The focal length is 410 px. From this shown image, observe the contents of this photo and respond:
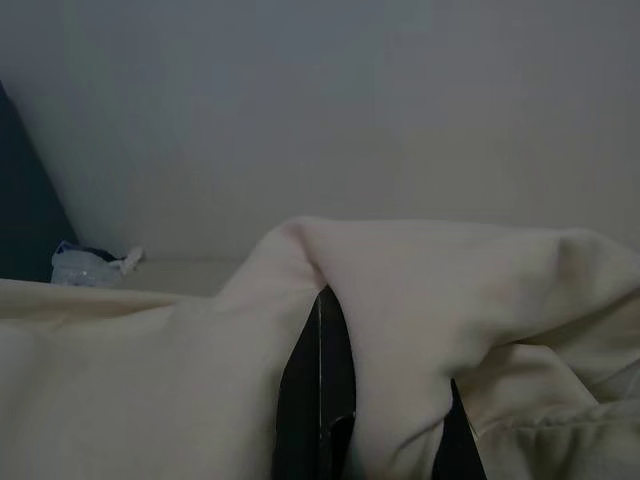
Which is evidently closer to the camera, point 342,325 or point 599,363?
point 342,325

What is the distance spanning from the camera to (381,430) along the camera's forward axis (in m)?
0.062

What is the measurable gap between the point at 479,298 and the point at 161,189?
3.142 feet

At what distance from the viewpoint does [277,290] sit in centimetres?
11.1

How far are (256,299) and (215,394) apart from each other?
1.19 inches

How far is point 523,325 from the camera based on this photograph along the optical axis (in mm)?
92

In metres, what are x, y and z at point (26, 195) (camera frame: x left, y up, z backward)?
(0.683, 0.095, -0.936)

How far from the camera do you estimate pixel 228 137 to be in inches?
33.58

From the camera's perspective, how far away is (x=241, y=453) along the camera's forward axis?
2.92 inches

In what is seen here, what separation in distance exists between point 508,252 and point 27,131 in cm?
114.7

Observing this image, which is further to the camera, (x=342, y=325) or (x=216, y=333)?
(x=216, y=333)

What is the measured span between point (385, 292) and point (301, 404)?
0.027 m

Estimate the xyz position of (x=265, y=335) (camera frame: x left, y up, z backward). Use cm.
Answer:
(1.3, -2.3, -9.6)

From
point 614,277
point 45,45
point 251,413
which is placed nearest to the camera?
point 251,413

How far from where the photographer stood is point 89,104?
0.892 metres

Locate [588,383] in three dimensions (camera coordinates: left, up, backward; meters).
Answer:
(-0.070, -0.038, -0.106)

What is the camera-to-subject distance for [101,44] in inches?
32.99

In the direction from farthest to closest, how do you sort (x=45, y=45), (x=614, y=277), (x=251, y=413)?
(x=45, y=45), (x=614, y=277), (x=251, y=413)

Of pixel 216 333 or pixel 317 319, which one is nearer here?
pixel 317 319

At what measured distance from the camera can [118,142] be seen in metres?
0.913

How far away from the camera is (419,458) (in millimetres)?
60

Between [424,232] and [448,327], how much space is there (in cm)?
3.4

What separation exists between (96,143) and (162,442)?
100.8cm
